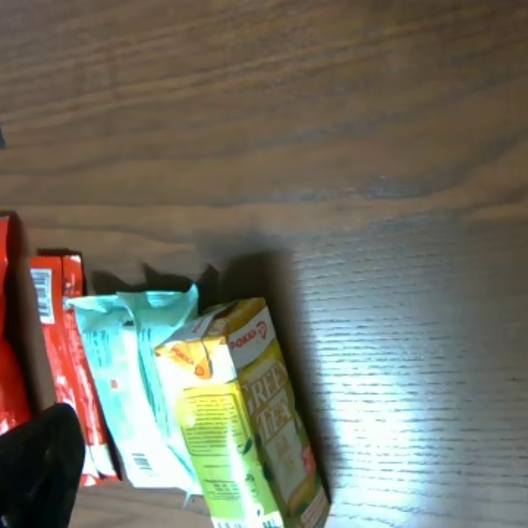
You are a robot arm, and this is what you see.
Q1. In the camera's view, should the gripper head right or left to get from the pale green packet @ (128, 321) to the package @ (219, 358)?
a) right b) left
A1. a)

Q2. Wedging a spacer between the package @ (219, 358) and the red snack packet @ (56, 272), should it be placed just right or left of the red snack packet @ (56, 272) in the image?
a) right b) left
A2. a)

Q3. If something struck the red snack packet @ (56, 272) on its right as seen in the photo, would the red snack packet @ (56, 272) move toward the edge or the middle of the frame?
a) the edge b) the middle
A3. a)

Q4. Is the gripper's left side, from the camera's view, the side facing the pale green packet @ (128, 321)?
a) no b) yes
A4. b)

